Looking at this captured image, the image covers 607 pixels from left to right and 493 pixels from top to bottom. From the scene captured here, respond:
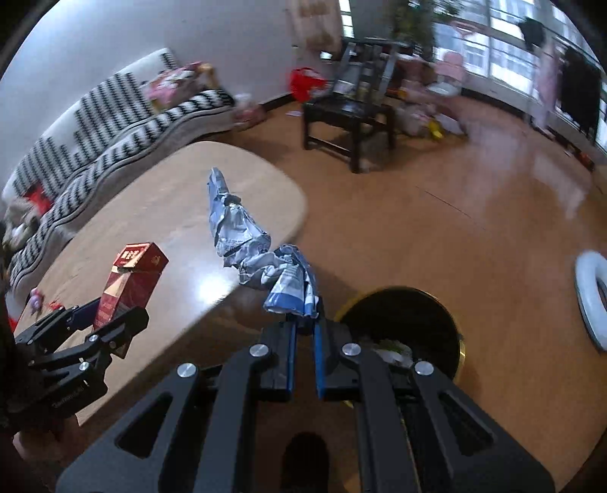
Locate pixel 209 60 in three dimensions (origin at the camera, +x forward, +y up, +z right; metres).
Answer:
(1.261, 1.474, -0.741)

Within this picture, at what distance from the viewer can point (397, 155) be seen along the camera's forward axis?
112.2cm

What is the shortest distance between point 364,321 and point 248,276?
42.9 centimetres

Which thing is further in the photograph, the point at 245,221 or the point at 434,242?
the point at 434,242

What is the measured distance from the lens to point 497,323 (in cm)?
52.3

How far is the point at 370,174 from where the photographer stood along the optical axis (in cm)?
104.2

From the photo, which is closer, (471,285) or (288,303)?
(288,303)

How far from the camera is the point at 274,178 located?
1.159 ft

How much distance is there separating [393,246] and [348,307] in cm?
45.5

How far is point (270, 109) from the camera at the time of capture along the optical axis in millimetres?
1903

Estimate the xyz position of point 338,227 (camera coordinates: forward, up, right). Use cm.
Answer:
(86.6, 7.7, 12.9)

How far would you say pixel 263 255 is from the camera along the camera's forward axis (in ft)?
0.399

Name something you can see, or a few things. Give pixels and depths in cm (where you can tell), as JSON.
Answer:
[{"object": "small purple toy", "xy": [35, 302]}, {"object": "black chair", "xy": [348, 118], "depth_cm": 91.6}, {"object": "striped sofa", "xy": [114, 125]}, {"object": "white ring", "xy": [590, 295]}]

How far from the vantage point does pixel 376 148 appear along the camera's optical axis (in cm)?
119.2

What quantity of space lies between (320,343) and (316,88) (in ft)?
7.587

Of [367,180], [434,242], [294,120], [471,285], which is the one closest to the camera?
[471,285]

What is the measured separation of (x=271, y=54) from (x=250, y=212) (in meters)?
2.107

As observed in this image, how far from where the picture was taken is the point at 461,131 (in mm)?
1255
